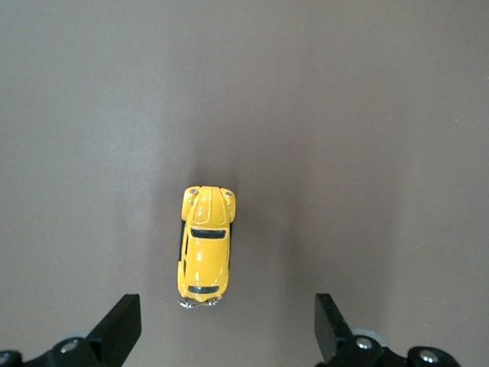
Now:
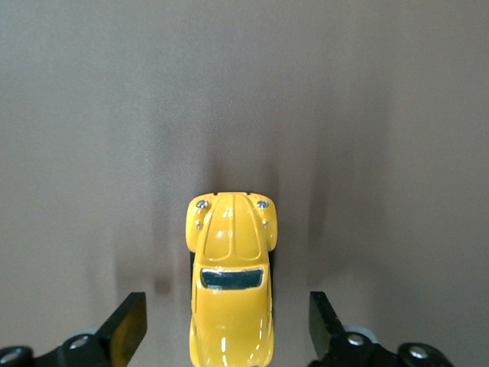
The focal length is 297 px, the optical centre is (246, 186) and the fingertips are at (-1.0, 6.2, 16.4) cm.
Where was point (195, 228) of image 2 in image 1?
[189, 205]
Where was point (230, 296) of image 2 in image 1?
[206, 242]
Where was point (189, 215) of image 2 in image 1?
[185, 197]
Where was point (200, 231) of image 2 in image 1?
[191, 206]
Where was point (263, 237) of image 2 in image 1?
[227, 213]
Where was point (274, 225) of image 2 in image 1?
[234, 207]
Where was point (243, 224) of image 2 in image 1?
[216, 204]
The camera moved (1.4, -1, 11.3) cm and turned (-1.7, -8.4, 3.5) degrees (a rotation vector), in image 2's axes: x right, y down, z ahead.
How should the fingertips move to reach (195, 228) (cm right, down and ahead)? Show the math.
Match in image 1: (189, 205)
Lens distortion: small
With the camera's turn undone = (189, 205) rotated by (1.7, 8.4, -3.5) degrees = (234, 198)
Disparity in x = 234 − 195 = 39 px
Pixels from centre = 234 − 246 = -12 px
Depth = (focal length × move right − pixels from centre × move ahead) / disparity = (297 × 1.4 − (-12) × 11.3) / 39 = (415.8 − (-135.6)) / 39 = 551.4 / 39 = 14.1 cm
Right of the camera = (x − centre x) × depth / focal length = (195 − 246) × 14.1 / 297 = -2.4 cm
Down from the camera = (y − centre y) × depth / focal length = (228 − 186) × 14.1 / 297 = 2.0 cm
Offset = (right, down, depth) − fingertips = (-2.4, 2.0, 14.1) − (-1.0, 6.2, 16.4) = (-1.4, -4.2, -2.3) cm
Between the fingers? no
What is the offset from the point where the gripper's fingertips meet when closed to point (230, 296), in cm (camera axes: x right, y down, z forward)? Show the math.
Match in image 1: (206, 242)
Lens distortion: small
With the camera's turn undone = (206, 242) rotated by (1.7, 8.4, -3.5) degrees = (253, 233)
Disparity in y = 233 − 296 = -63 px
Pixels from centre = 233 − 186 = 47 px
Depth = (focal length × move down − pixels from centre × move ahead) / disparity = (297 × (-1) − 47 × 11.3) / (-63) = (-297 − 531.1) / (-63) = -828.1 / (-63) = 13.1 cm
Right of the camera = (x − centre x) × depth / focal length = (230 − 246) × 13.1 / 297 = -0.7 cm
Down from the camera = (y − centre y) × depth / focal length = (296 − 186) × 13.1 / 297 = 4.9 cm
Offset = (right, down, depth) − fingertips = (-0.7, 4.9, 13.1) − (-1.0, 6.2, 16.4) = (0.3, -1.3, -3.3) cm
Between the fingers? maybe
